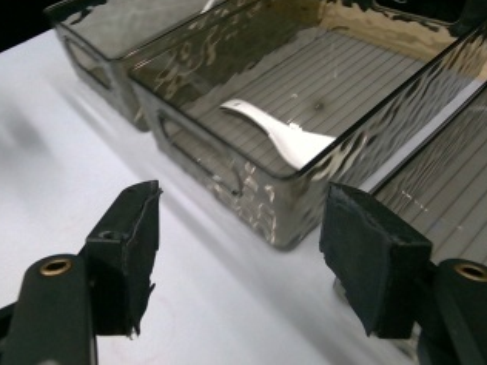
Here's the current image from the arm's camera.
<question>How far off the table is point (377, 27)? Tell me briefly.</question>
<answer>It's 0.0 cm up.</answer>
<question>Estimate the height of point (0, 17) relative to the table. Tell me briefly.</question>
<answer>Its height is 2.2 cm.</answer>
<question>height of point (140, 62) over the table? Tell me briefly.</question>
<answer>It's 6.4 cm up.</answer>
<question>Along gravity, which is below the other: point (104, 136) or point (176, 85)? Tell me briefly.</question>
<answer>Point (104, 136) is lower.</answer>
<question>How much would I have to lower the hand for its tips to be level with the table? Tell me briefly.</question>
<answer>The drop is 11.0 cm.</answer>
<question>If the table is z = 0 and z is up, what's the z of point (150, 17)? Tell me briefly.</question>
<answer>It's 1.9 cm up.</answer>
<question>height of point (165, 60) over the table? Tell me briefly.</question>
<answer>Its height is 5.4 cm.</answer>
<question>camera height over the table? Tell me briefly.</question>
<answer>The camera is at 20.4 cm.</answer>
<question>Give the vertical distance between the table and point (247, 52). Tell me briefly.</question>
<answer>It's 1.9 cm up.</answer>
